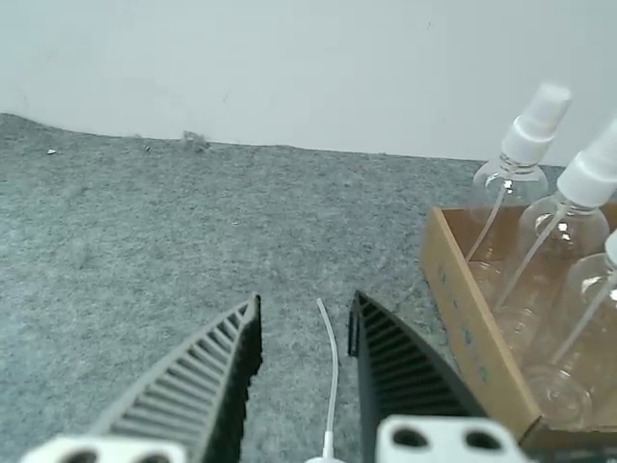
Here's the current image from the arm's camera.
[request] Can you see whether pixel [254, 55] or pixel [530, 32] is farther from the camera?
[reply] Probably pixel [254, 55].
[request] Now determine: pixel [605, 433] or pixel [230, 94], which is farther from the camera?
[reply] It's pixel [230, 94].
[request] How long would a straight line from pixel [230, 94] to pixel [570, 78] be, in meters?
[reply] 0.335 m or so.
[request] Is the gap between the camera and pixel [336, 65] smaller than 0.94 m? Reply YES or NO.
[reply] YES.
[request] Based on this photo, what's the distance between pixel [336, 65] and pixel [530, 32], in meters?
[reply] Straight line: 0.176 m.
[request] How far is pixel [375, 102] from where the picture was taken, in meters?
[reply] 0.457 m.
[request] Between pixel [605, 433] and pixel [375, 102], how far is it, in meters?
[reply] roughly 0.353 m
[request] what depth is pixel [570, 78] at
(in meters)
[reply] It's 0.404 m away.
